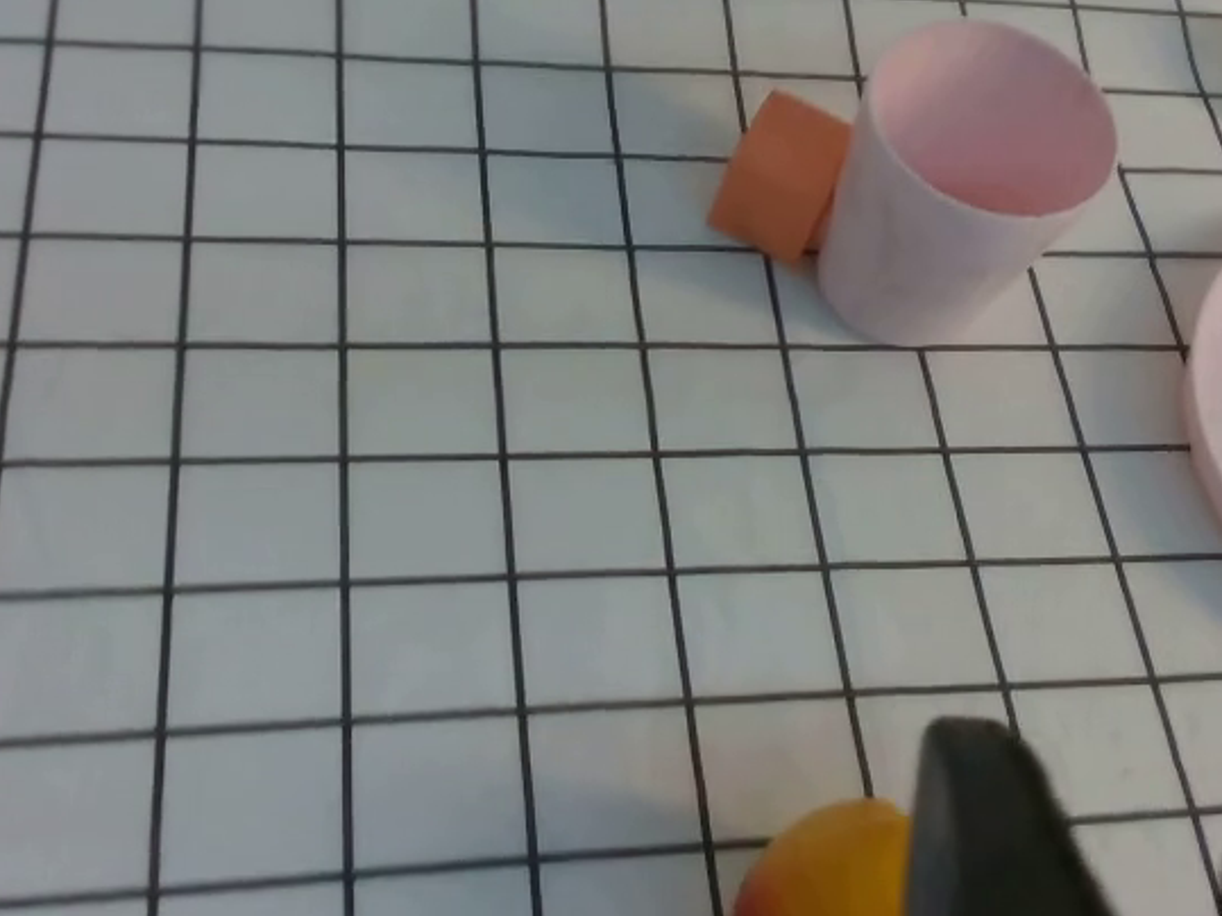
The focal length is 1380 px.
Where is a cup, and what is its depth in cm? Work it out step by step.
Pixel: (985, 148)
Opposite edges: (823, 294), (1062, 55)
Size in the image = sqrt((1062 - 823)^2 + (294 - 55)^2) = 338 px
Actual size: about 10.4 cm
Depth = focal length * actual size / size in the image = 1380 * 10.4 / 338 = 42.5 cm
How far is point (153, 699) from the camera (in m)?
0.359
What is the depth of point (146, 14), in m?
0.473
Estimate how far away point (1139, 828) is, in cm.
39.8
